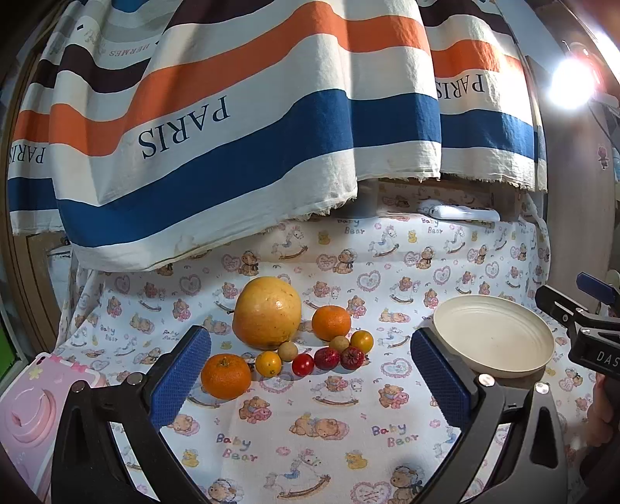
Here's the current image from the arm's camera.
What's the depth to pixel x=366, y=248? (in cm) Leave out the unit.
32.4
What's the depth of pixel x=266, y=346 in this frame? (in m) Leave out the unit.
0.252
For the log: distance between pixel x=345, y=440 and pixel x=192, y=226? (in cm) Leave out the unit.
26.3
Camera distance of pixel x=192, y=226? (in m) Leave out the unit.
0.245
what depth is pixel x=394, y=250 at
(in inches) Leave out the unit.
13.0
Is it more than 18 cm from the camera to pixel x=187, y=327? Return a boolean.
True
